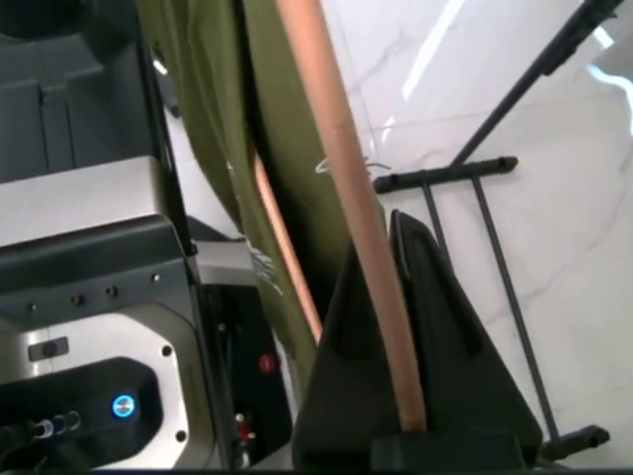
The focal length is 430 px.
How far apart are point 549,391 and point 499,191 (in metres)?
0.525

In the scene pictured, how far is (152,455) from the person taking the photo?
0.310 meters

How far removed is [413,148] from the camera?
1.144 meters

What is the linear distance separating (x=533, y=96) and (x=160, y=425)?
129.8 cm

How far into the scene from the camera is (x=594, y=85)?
48.73 inches

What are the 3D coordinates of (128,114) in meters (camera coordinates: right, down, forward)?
(-0.153, -0.101, 0.363)

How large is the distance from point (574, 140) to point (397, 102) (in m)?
0.536

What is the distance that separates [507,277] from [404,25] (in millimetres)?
785

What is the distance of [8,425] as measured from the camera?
12.10 inches

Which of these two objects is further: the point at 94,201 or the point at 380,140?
the point at 380,140

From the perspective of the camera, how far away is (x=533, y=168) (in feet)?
3.796

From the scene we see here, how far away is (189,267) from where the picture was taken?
0.360m

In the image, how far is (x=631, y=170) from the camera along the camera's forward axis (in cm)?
117.2

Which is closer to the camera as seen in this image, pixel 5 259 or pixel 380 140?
pixel 5 259

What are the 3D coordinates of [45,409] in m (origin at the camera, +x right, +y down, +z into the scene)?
(-0.197, 0.126, 0.327)

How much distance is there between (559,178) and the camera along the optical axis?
115.4cm

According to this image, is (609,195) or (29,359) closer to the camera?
(29,359)

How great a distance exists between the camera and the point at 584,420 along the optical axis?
989mm

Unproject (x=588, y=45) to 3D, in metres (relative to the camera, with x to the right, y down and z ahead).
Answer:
(0.858, -0.606, 1.269)

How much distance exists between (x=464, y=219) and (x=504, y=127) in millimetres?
316

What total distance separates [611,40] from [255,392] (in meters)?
1.416
